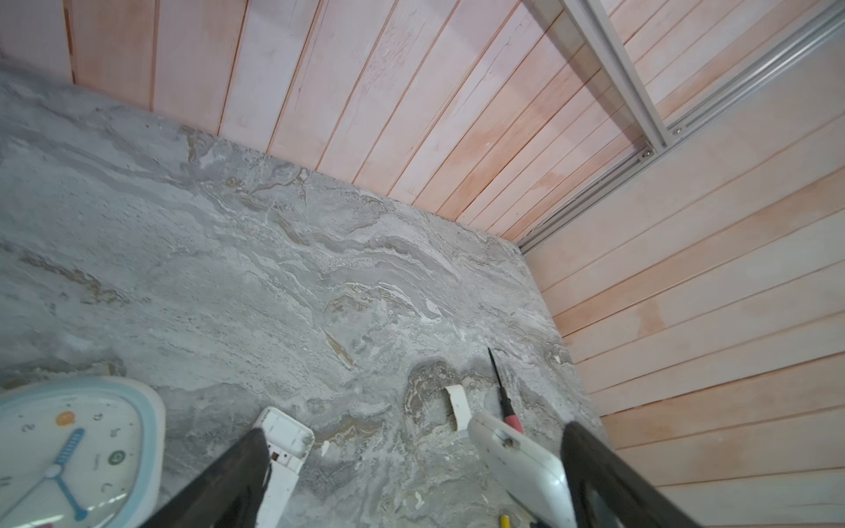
Input: To centre the small round clock at column 80, row 427 in view, should the wrist camera pan left or right?
Output: Left
Input: If I poke the left side of the small round clock at column 80, row 427, as seen in the image, does it move closer to the red-handled screwdriver at column 506, row 408?
Output: Yes
Input: On a round trip from its current spot to the red-handled screwdriver at column 506, row 408 and back, does the gripper's outbound leg head left in the camera view?
Output: No
